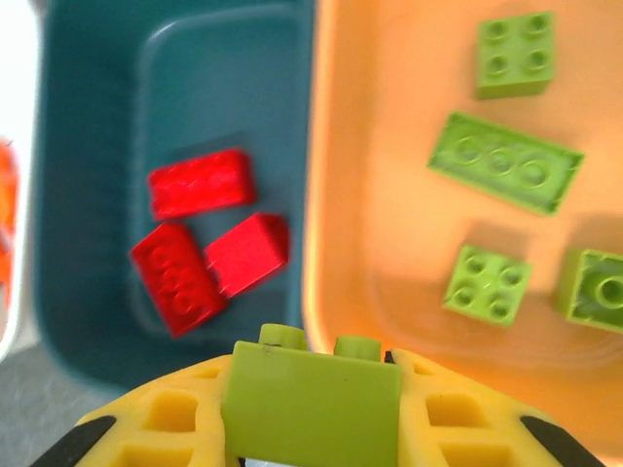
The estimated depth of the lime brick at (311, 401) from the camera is 2.5 inches.
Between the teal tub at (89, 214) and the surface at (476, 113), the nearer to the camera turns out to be the surface at (476, 113).
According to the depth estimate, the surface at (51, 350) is 8.2 inches from the camera.
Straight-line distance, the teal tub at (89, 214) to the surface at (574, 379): 11.3 inches.
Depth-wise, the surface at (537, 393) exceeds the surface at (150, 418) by 4.2 inches.
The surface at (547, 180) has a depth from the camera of 6.9 inches.
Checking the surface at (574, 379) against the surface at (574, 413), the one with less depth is the surface at (574, 413).
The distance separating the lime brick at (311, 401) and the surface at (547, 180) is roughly 6.5 inches.
